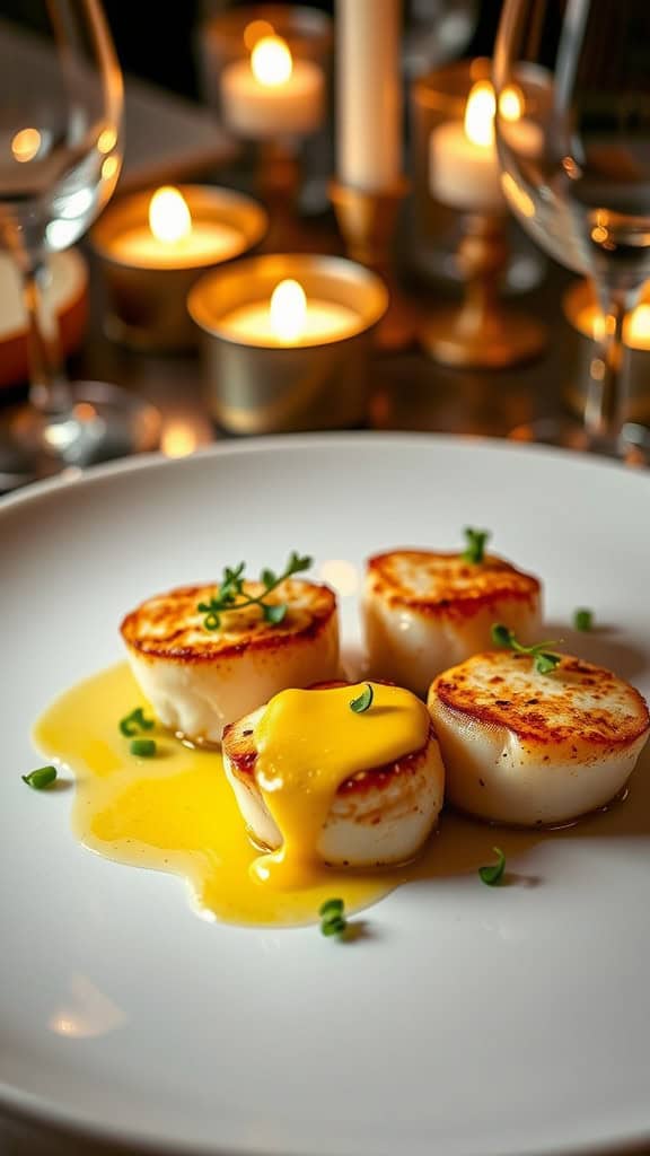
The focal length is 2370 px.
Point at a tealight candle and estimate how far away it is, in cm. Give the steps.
Location: (288, 341)
Edge pixels: (210, 394), (380, 281)
Size in pixels = √((380 − 210)² + (394 − 281)²) = 204 px
Actual size ≈ 7.0 cm
Distance from the camera = focal length × actual size ÷ size in pixels = 2370 × 7.0 ÷ 204 = 81.3 cm
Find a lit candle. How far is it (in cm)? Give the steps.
Location: (289, 321)
Edge pixels: (219, 323), (360, 317)
Size in pixels = √((360 − 219)² + (323 − 317)²) = 141 px
Actual size ≈ 4.9 cm
Distance from the camera = focal length × actual size ÷ size in pixels = 2370 × 4.9 ÷ 141 = 82.4 cm
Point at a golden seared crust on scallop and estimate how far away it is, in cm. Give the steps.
Location: (228, 654)
Edge pixels: (135, 676), (336, 628)
Size in pixels = √((336 − 135)² + (676 − 628)²) = 207 px
Actual size ≈ 5.4 cm
Distance from the camera = focal length × actual size ÷ size in pixels = 2370 × 5.4 ÷ 207 = 61.8 cm
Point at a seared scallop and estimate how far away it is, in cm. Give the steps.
Location: (349, 800)
Edge pixels: (226, 768), (444, 788)
Size in pixels = √((444 − 226)² + (788 − 768)²) = 219 px
Actual size ≈ 5.4 cm
Distance from the camera = focal length × actual size ÷ size in pixels = 2370 × 5.4 ÷ 219 = 58.4 cm
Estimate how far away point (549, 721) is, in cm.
59.2
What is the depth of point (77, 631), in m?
0.67
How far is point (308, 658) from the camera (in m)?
0.62
